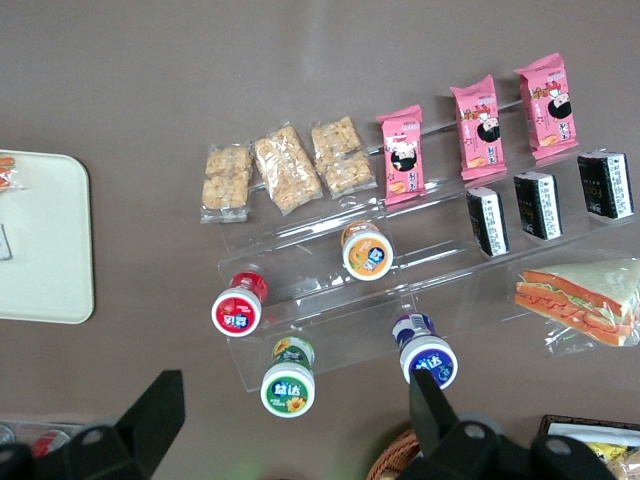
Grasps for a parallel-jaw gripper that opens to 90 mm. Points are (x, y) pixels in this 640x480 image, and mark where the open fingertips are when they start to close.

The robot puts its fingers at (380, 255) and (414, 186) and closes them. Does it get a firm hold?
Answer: No

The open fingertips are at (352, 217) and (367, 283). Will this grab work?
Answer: Yes

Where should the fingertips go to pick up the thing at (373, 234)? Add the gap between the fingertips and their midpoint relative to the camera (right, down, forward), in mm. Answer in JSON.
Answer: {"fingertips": [[335, 262], [395, 236]], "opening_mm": 75, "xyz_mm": [48, 11, 450]}

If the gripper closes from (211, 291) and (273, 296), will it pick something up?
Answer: Yes

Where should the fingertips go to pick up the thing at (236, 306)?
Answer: [[213, 289], [268, 319]]

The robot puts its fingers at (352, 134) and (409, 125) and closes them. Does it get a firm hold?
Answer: No

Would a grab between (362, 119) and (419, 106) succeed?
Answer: No

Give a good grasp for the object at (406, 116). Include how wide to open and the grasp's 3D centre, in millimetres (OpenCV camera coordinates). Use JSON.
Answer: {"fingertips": [[374, 159], [423, 152]], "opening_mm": 68, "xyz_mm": [102, -116, 527]}

